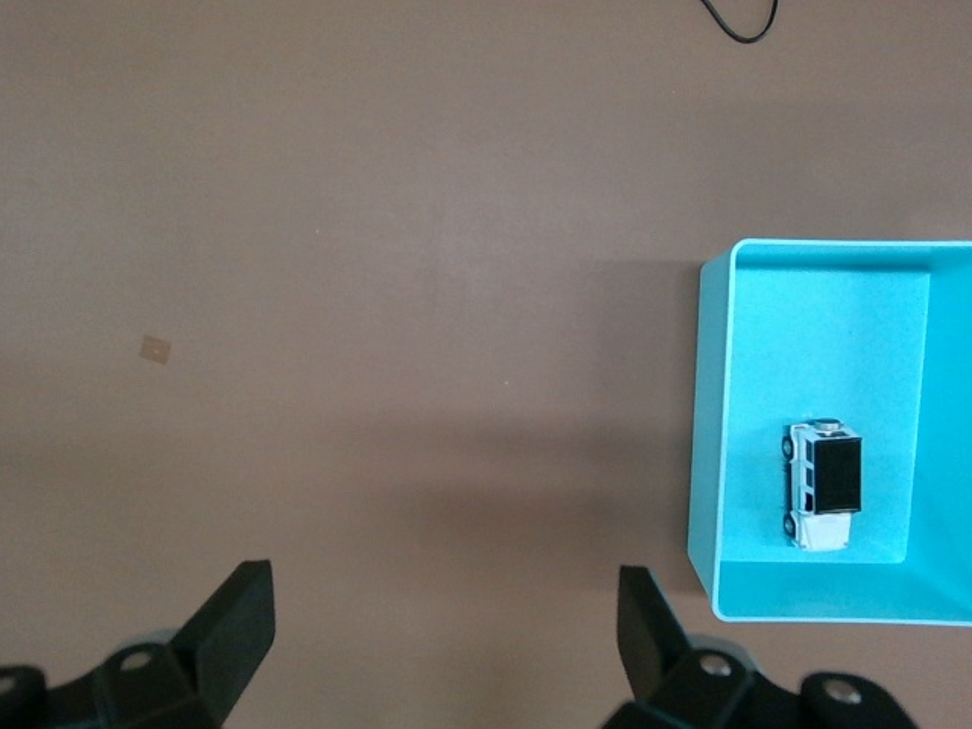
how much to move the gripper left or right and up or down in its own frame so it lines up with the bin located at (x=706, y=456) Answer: right by 21.1 cm, down by 6.4 cm
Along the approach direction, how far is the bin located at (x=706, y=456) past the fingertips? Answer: 36.0 cm
